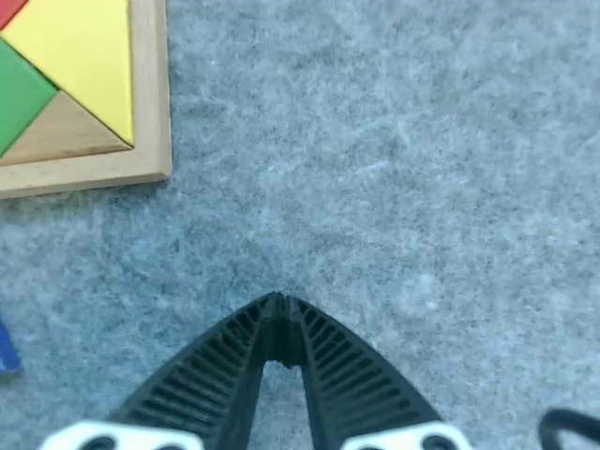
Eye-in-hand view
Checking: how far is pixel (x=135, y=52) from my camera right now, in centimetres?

Approximately 14.8 cm.

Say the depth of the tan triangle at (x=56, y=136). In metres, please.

Approximately 0.145 m.

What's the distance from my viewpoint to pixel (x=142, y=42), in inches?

Approximately 5.8 in.

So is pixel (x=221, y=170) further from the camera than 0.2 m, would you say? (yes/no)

No.

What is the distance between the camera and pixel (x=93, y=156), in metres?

Approximately 0.143 m.

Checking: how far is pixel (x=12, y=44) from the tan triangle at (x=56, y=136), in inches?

Approximately 1.6 in.

